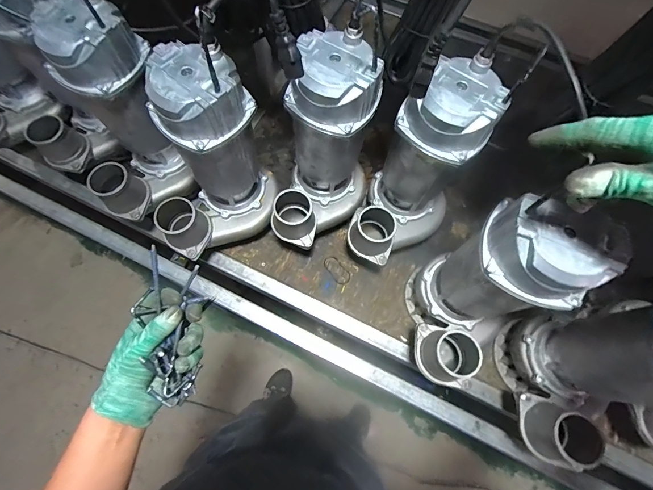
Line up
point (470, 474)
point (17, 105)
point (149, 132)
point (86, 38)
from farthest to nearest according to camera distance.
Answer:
point (470, 474), point (17, 105), point (149, 132), point (86, 38)

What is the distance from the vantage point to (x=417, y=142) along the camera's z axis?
0.462m

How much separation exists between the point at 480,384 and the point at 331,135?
57.0 centimetres

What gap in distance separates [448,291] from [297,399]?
3.299ft

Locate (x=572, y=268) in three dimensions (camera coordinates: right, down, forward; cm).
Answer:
(25.7, 2.5, 34.5)

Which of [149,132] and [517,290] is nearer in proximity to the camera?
[517,290]

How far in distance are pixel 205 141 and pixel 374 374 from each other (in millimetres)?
538

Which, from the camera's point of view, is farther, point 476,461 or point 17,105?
point 476,461

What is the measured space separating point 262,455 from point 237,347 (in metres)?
1.082

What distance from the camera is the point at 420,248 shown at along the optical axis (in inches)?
29.74

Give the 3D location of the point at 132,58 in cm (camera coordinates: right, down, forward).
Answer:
(-28.4, -27.2, 45.9)

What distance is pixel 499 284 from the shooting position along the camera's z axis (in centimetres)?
40.3

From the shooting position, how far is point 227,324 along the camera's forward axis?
5.055 ft

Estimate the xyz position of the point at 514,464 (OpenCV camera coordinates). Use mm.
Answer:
(739, 865, 1315)

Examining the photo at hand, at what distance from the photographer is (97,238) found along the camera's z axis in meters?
0.707

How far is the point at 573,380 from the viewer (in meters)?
0.538

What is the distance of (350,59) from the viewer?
421 mm

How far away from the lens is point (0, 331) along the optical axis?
1697 millimetres

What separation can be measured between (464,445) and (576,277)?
1.272 m

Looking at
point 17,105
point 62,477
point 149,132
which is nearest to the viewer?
point 62,477

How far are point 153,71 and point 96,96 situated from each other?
0.137 meters

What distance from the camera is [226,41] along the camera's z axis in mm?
616

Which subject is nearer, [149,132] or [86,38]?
[86,38]
